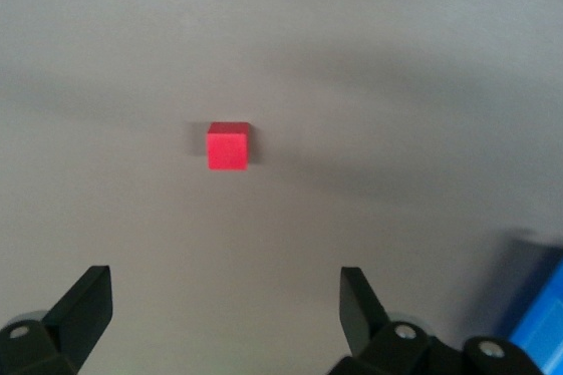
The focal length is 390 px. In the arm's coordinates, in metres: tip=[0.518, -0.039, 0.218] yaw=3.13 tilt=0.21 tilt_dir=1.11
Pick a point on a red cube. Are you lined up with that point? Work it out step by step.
Red cube: at (228, 146)
Going straight down, the gripper lands at: (260, 148)
Gap right in the picture ≈ -0.025 m
Gap up in the picture ≈ 0.012 m
Picture right, in the arm's axes = (cos(yaw), sin(yaw)) = (cos(3.13), sin(3.13)) = (-1.000, 0.012)
Picture up, in the arm's axes = (-sin(yaw), cos(yaw)) = (-0.012, -1.000)
Move = gap right * picture right + gap up * picture up = -0.025 * (-1.000, 0.012) + 0.012 * (-0.012, -1.000) = (0.025, -0.012) m
Target = tip + move = (0.518, -0.039) + (0.025, -0.012) = (0.543, -0.051) m
Length of the move = sqrt(0.025^2 + (-0.012)^2) = 0.028 m
Lined up (within 0.02 m)? 0.028 >= 0.02, so no
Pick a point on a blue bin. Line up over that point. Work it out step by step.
Blue bin: at (544, 321)
Going straight down, the gripper lands at: (260, 148)
Gap right in the picture ≈ 0.270 m
Gap up in the picture ≈ -0.164 m
Picture right, in the arm's axes = (cos(yaw), sin(yaw)) = (cos(3.13), sin(3.13)) = (-1.000, 0.012)
Picture up, in the arm's axes = (-sin(yaw), cos(yaw)) = (-0.012, -1.000)
Move = gap right * picture right + gap up * picture up = 0.270 * (-1.000, 0.012) + (-0.164) * (-0.012, -1.000) = (-0.268, 0.167) m
Target = tip + move = (0.518, -0.039) + (-0.268, 0.167) = (0.250, 0.128) m
Length of the move = sqrt((-0.268)^2 + 0.167^2) = 0.316 m
Lined up before the move (within 0.02 m)? 0.316 >= 0.02, so no
